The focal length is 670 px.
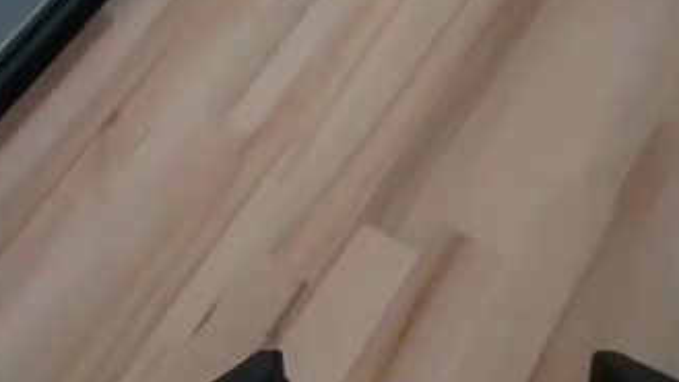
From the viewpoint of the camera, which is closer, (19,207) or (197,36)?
(19,207)

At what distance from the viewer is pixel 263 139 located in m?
0.459

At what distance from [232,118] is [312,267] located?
12.1cm

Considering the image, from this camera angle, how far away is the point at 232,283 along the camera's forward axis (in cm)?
41.4

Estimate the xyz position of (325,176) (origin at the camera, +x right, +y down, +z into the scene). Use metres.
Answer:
(-0.009, -0.009, 0.444)

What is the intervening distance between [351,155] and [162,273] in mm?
143

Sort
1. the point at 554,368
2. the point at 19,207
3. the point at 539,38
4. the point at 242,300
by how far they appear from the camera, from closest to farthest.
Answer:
1. the point at 554,368
2. the point at 242,300
3. the point at 19,207
4. the point at 539,38

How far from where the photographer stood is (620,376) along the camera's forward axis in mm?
90

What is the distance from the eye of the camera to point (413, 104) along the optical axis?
18.27 inches

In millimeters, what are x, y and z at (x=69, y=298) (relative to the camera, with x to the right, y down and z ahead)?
(-165, 66, 416)

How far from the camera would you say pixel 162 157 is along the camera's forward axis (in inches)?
17.96

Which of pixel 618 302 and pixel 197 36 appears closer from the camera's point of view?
pixel 618 302

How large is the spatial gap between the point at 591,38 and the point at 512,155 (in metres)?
0.114

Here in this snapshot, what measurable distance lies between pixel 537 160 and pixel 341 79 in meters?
0.145

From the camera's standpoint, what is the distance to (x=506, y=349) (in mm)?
386

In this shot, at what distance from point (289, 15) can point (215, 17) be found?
5.3cm

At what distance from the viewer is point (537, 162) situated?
0.439 m

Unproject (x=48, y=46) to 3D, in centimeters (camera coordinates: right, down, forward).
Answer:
(-20.1, -9.9, 49.1)

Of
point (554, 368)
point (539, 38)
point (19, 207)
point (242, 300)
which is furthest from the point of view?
point (539, 38)

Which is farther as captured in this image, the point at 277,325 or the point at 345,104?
the point at 345,104

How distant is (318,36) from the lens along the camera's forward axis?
49.3cm

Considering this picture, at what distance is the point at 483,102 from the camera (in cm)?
46.2

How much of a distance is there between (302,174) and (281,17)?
128 mm
